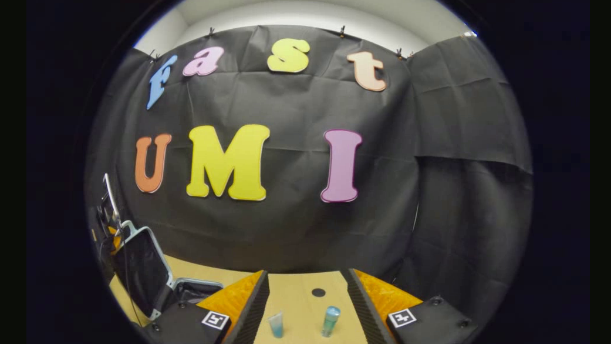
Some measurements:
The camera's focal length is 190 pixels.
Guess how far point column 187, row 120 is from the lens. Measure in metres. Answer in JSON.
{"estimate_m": 0.685}

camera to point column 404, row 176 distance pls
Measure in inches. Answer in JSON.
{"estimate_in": 32.6}

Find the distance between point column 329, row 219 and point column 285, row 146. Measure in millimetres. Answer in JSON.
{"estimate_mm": 381}

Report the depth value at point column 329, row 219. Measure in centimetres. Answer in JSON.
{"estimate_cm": 74.1}

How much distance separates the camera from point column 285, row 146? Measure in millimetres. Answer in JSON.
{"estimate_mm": 716}

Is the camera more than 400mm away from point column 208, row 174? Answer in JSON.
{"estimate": true}

